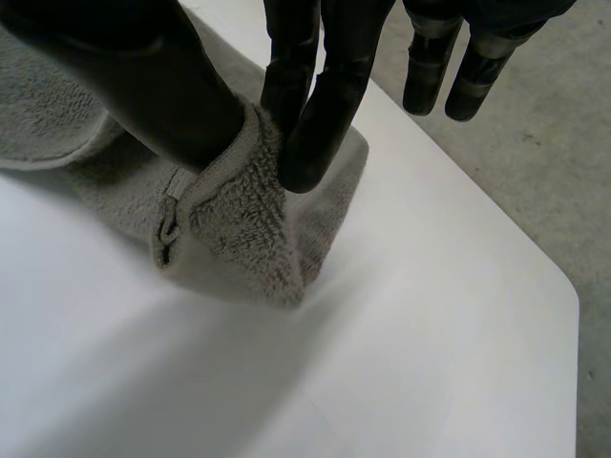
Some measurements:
> Is the separation between point column 584, row 162 and the camera under 140 cm? Reply YES or NO.
YES
> How far is point column 504, row 158 from where the picture was taken? Answer in a sentence.
Judging by eye, point column 504, row 158 is 61.3 cm from the camera.
> Point column 471, row 224 — depth? Answer in a sentence.
Point column 471, row 224 appears at a camera distance of 53.7 cm.
